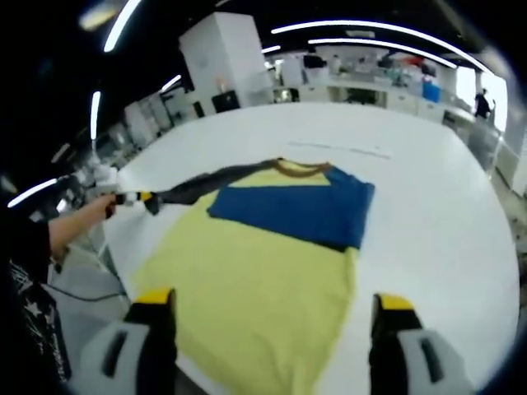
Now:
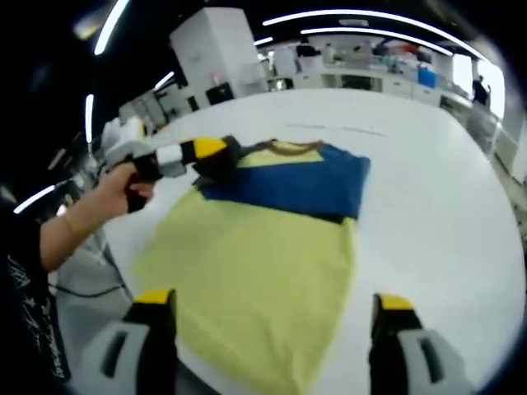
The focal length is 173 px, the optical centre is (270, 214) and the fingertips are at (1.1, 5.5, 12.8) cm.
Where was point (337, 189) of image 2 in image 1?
[341, 217]
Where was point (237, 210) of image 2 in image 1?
[240, 231]
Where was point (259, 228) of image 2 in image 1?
[262, 251]
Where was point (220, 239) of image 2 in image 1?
[223, 260]
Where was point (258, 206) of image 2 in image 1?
[261, 228]
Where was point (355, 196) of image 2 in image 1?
[358, 225]
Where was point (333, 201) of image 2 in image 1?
[337, 230]
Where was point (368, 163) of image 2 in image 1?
[373, 190]
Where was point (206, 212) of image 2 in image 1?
[209, 229]
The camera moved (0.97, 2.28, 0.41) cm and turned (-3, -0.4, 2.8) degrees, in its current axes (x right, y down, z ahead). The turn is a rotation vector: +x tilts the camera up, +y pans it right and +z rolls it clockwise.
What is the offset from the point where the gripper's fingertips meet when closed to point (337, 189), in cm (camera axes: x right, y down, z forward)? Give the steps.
Same point in image 1: (341, 217)
Lens distortion: too large to triangulate
Depth by eye ≈ 24.5 cm
Right of the camera ≈ 9.9 cm
Down from the camera ≈ -3.7 cm
Offset = (right, down, depth) - fingertips = (9.9, -3.7, 24.5) - (1.1, 5.5, 12.8) = (8.8, -9.2, 11.7) cm
Between the fingers? no
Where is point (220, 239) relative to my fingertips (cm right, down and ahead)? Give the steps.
Same point in image 1: (223, 260)
Lens distortion: too large to triangulate
Depth by eye ≈ 25.1 cm
Right of the camera ≈ -7.6 cm
Down from the camera ≈ 3.9 cm
Offset = (right, down, depth) - fingertips = (-7.6, 3.9, 25.1) - (1.1, 5.5, 12.8) = (-8.7, -1.6, 12.3) cm
Between the fingers? no
